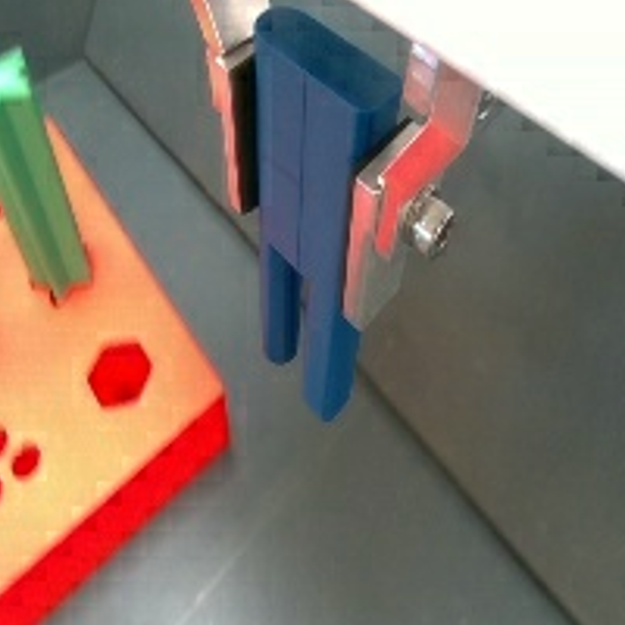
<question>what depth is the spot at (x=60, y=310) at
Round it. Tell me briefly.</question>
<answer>28 centimeters from the camera.</answer>
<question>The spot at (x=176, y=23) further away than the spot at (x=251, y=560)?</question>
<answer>yes</answer>
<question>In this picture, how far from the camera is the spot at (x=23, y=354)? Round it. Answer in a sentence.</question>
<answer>It's roughly 27 centimeters from the lens.</answer>
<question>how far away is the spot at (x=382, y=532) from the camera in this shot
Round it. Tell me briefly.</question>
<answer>29 centimeters.</answer>
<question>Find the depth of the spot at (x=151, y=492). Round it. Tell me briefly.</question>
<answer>About 26 centimeters from the camera.</answer>
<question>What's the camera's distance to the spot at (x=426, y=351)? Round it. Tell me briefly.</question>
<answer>Approximately 31 centimeters.</answer>
